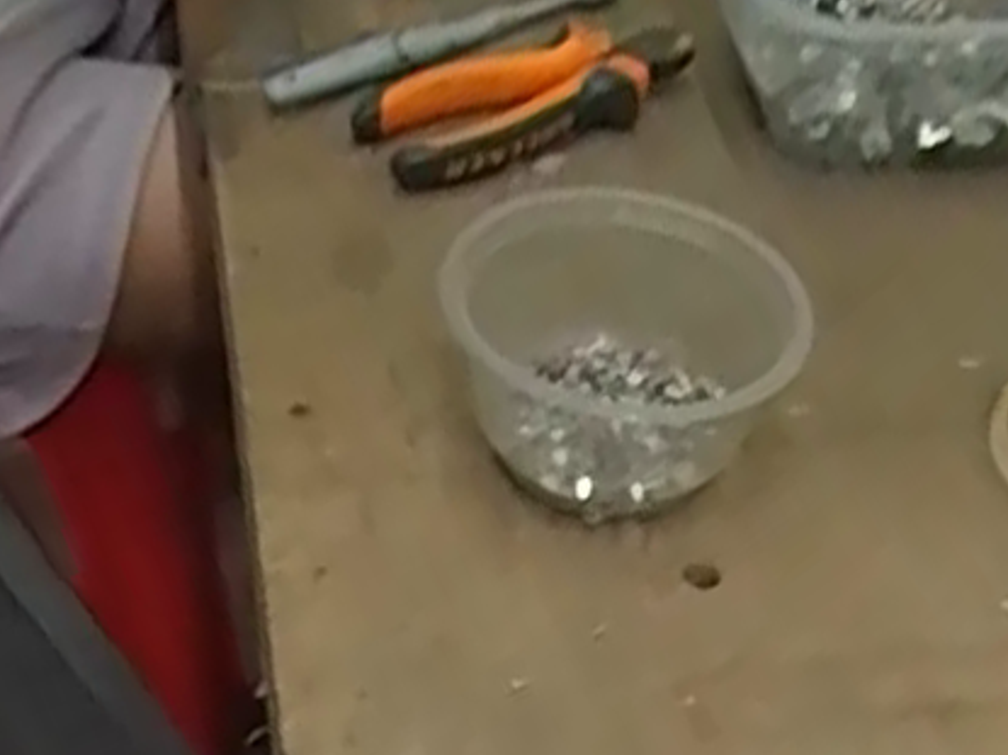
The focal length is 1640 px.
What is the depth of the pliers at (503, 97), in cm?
67.3
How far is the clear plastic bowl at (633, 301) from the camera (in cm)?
53.7
